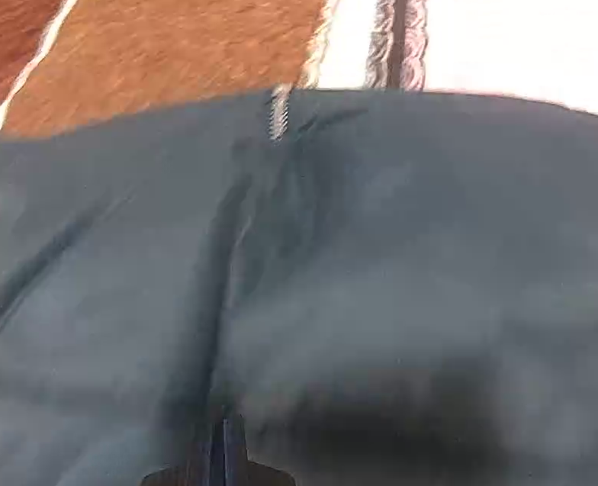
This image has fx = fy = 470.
range to point (384, 41) (meters): 0.270
measured depth of point (294, 46) (meters): 0.291
point (370, 76)-point (105, 90) closer to camera: point (370, 76)
point (577, 69) camera range (meters): 0.225
